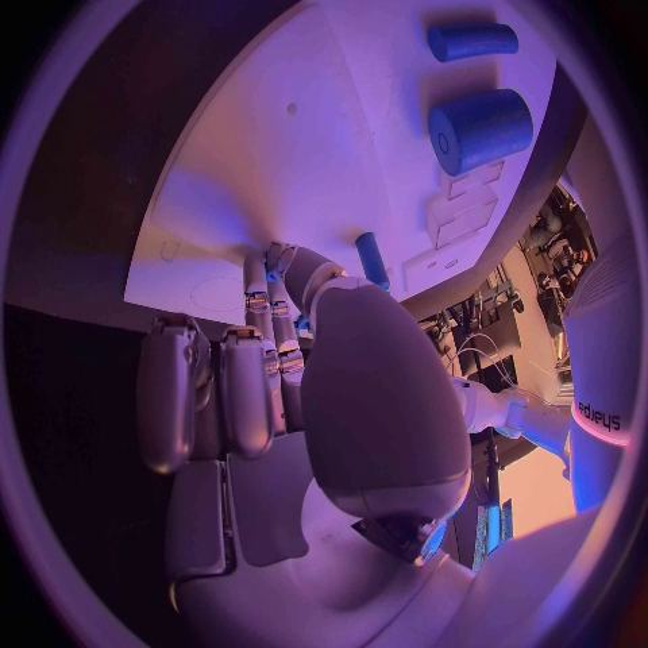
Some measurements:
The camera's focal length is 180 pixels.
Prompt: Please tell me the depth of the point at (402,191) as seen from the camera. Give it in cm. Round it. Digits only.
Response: 11

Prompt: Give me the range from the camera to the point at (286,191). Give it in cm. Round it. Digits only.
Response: 10

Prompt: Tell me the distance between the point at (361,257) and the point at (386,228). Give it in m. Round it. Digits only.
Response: 0.04

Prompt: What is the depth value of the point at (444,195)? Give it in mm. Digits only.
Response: 111

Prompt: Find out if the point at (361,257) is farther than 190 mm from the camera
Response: no

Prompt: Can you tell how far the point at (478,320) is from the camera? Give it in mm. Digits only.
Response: 1128

